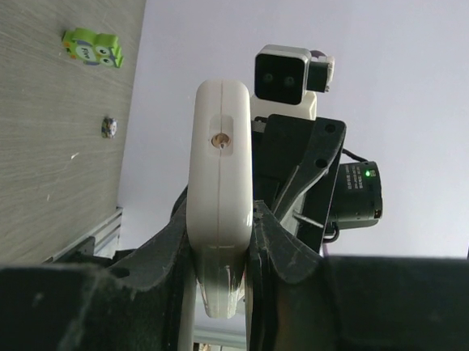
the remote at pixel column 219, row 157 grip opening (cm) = 1.7
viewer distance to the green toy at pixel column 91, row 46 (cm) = 45.3
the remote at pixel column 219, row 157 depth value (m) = 0.096
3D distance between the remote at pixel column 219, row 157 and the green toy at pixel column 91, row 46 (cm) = 42.5
